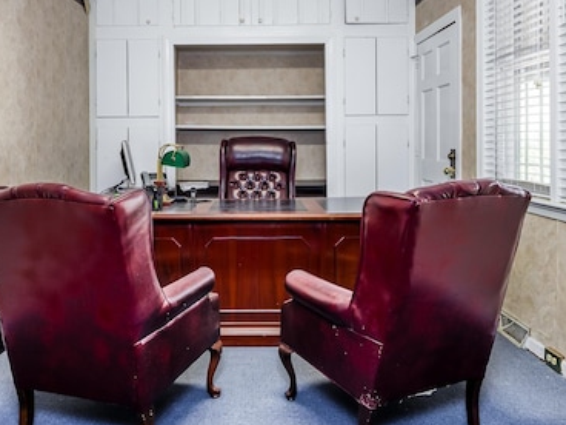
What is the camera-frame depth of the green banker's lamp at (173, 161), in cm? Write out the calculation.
Edges: (167, 143), (161, 208)
Physical span parallel to the image plane ≈ 39.3 cm
Apparent span = √((167 − 161)² + (208 − 143)²) = 65 px
Focal length ≈ 460 px
Depth = focal length × physical span / apparent span = 460 × 39.3 / 65 = 278.1 cm
